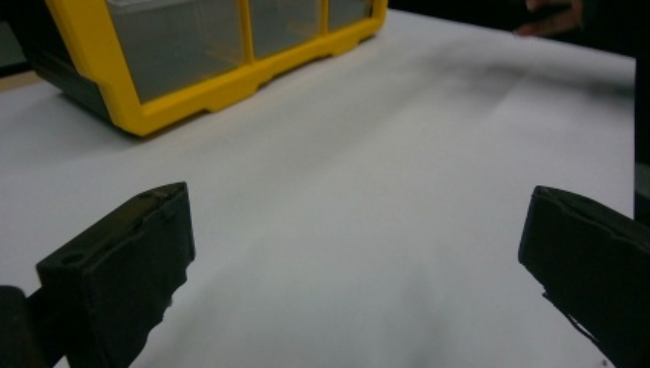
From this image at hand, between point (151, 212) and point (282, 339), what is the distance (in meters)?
0.100

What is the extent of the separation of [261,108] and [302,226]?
0.153 m

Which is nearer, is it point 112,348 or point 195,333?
point 112,348

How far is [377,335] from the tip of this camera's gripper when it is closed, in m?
0.073

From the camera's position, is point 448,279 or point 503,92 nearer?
point 448,279

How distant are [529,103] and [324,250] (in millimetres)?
288

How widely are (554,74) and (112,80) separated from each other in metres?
0.468

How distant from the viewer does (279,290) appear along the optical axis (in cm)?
16.6

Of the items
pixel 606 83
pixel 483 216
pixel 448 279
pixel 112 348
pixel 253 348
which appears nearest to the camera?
pixel 112 348

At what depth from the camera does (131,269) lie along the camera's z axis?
64 millimetres

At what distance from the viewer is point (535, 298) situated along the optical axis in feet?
0.554

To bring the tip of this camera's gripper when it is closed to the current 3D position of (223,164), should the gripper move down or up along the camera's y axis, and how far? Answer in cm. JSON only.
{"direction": "up", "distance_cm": 2.2}

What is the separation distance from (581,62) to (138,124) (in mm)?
535

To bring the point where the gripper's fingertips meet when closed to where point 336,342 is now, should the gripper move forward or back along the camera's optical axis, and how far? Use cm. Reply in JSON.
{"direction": "forward", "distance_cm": 3.4}

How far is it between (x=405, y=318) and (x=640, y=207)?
0.197 meters

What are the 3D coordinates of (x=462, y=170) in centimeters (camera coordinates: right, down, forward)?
(10.2, -1.0, 24.9)

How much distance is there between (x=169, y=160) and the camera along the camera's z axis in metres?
0.244

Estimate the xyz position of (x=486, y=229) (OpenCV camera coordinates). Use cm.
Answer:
(9.9, 2.8, 20.4)

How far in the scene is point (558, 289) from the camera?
3.06 inches

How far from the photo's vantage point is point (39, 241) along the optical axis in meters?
0.183

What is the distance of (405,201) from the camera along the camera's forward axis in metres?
0.220

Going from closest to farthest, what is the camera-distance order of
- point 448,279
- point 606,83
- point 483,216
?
point 448,279 < point 483,216 < point 606,83

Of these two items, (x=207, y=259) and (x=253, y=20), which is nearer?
(x=207, y=259)

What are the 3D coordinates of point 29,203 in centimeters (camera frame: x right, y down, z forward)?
(-18.3, 1.2, 20.5)

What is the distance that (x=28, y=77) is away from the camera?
33.7 centimetres

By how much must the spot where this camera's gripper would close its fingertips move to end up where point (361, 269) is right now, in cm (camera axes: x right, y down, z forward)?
(1.0, 3.8, 6.5)

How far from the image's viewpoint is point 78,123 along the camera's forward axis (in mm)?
277
